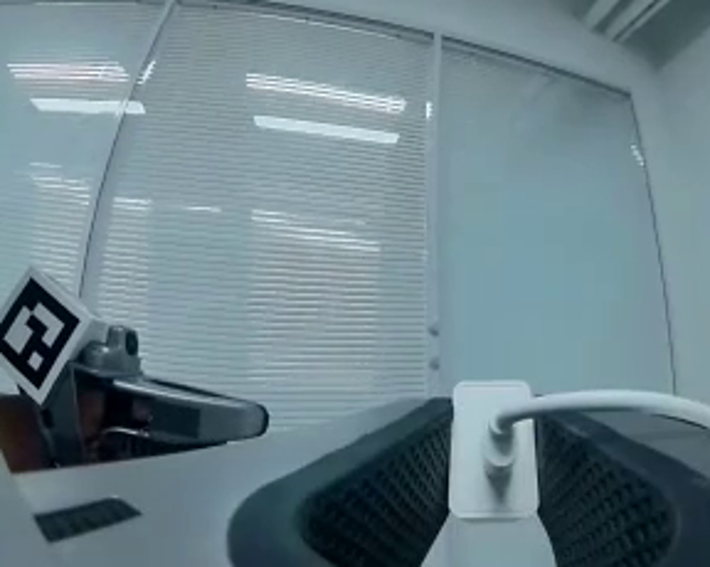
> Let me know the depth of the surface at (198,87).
approximately 4.2 ft
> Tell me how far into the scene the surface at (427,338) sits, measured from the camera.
approximately 4.0 ft
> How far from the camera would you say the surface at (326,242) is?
approximately 4.1 ft
